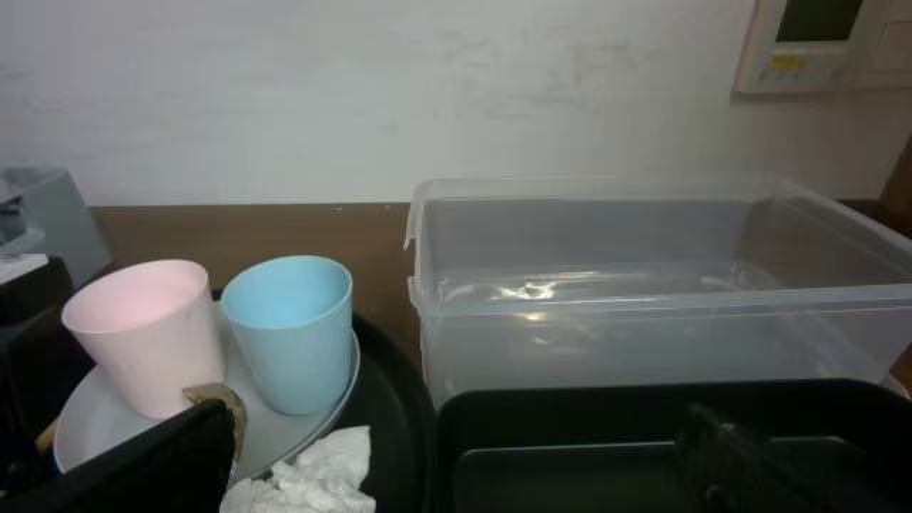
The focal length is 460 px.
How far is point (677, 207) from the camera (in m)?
0.420
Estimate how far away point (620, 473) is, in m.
0.271
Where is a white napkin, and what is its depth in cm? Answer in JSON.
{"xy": [311, 486], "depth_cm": 23.1}
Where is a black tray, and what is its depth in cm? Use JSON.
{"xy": [543, 449], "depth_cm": 28.7}
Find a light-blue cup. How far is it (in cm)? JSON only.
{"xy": [287, 298], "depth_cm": 31.9}
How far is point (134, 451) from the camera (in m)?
0.069
